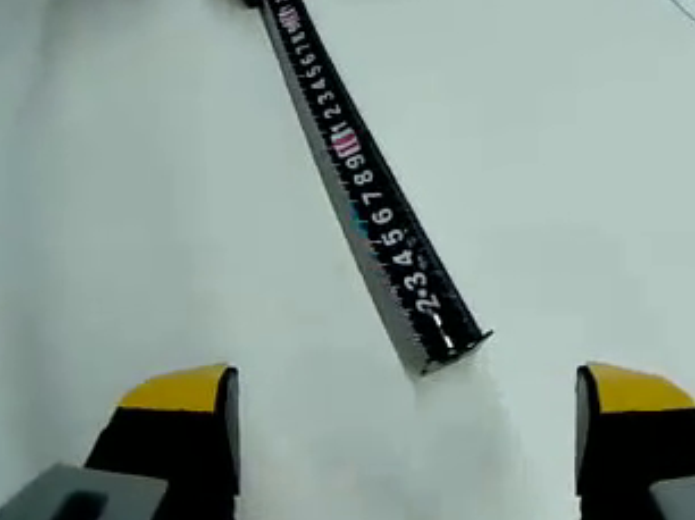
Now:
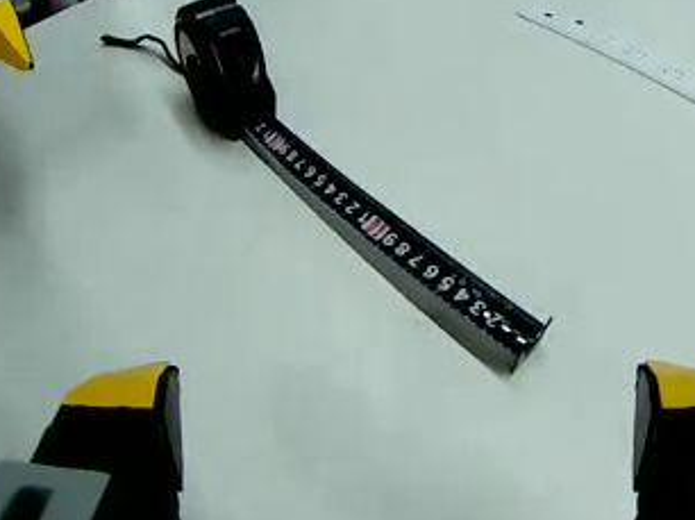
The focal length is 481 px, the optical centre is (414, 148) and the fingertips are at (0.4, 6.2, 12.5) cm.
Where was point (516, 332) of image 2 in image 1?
[446, 330]
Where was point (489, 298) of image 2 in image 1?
[433, 274]
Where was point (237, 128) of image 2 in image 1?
out of view
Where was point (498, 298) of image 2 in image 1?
[443, 278]
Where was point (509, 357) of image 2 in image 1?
[423, 360]
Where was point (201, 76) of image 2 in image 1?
out of view
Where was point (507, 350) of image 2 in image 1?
[423, 350]
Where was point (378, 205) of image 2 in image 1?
[357, 117]
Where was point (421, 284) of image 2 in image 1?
[363, 228]
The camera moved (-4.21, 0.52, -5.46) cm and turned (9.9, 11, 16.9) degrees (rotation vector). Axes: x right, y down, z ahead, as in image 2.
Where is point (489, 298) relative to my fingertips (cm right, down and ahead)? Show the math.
Match in image 1: (433, 274)
Lens distortion: small
Without the rotation = (433, 274) rotated by (-9.9, -11, -16.9) degrees = (391, 370)
Disparity in x = 391 - 489 = -98 px
Pixels from centre = 391 - 414 = -23 px
Depth = (focal length · move right - pixels from centre · move ahead) / disparity = (481 · (-4.21) - (-23) · (-5.46)) / (-98) = (-2025.01 - 125.58) / (-98) = -2150.59 / (-98) = 21.9 cm
Right of the camera ≈ 3.6 cm
Down from the camera ≈ 7.2 cm
From the fingertips = (right, down, depth) - fingertips = (3.6, 7.2, 21.9) - (0.4, 6.2, 12.5) = (3.2, 1.0, 9.4) cm
Between the fingers? no
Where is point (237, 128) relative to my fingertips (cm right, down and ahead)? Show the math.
Match in image 1: out of view, so can't triangulate
Depth by eye ≈ 31.1 cm
Right of the camera ≈ -12.0 cm
Down from the camera ≈ -1.4 cm
From the fingertips = (right, down, depth) - fingertips = (-12.0, -1.4, 31.1) - (0.4, 6.2, 12.5) = (-12.4, -7.6, 18.6) cm
Between the fingers? no
